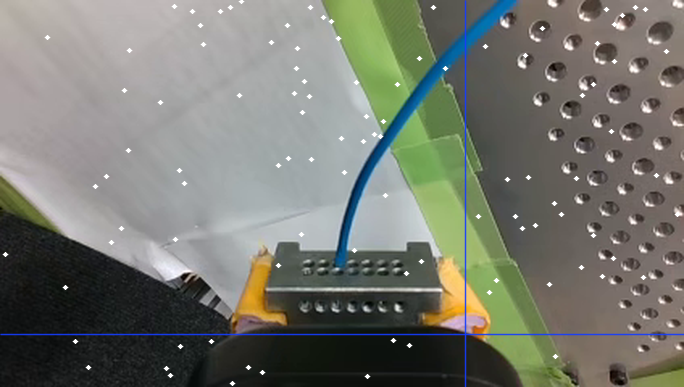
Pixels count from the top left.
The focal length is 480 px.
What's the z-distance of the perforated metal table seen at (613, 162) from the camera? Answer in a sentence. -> From where the picture was taken, the perforated metal table seen at (613, 162) is about 234 mm away.
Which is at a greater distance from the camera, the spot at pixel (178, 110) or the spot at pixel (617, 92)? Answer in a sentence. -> Between the spot at pixel (178, 110) and the spot at pixel (617, 92), the greater distance from the camera belongs to the spot at pixel (178, 110).
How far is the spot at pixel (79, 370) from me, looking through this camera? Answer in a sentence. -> From the viewpoint of this photo, the spot at pixel (79, 370) is 413 mm away.
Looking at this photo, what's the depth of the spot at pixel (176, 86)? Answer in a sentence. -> The distance between the camera and the spot at pixel (176, 86) comes out to 310 mm.
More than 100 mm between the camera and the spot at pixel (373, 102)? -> Yep
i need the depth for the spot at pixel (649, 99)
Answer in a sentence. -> By my estimate, the spot at pixel (649, 99) is 211 mm from the camera.
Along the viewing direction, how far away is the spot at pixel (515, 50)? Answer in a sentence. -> The distance between the lens and the spot at pixel (515, 50) is 218 mm.
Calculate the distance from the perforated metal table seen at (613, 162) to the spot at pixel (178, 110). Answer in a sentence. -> The actual distance between the perforated metal table seen at (613, 162) and the spot at pixel (178, 110) is close to 260 mm.
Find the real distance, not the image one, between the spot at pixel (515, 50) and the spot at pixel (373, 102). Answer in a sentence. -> The direct distance between the spot at pixel (515, 50) and the spot at pixel (373, 102) works out to 75 mm.
